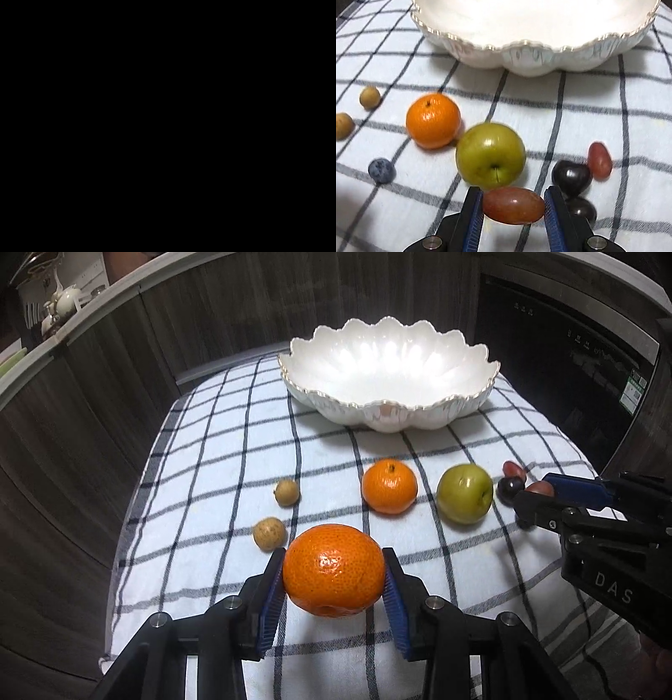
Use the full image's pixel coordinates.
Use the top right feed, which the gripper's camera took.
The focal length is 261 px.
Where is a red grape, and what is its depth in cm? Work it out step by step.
Position in the image: (514, 205)
Edge pixels: (513, 185), (513, 225)
Size in pixels = 225 - 185 = 40 px
Real size: about 1.8 cm
Distance from the camera = focal length * real size / size in pixels = 261 * 1.8 / 40 = 11.7 cm
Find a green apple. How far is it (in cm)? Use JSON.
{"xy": [490, 161], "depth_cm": 16.0}
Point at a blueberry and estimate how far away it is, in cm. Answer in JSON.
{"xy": [381, 169], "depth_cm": 18.5}
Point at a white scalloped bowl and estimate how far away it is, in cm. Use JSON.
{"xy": [532, 57], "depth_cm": 19.3}
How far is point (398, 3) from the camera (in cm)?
37.6
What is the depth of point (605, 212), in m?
0.166
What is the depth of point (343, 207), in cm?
17.6
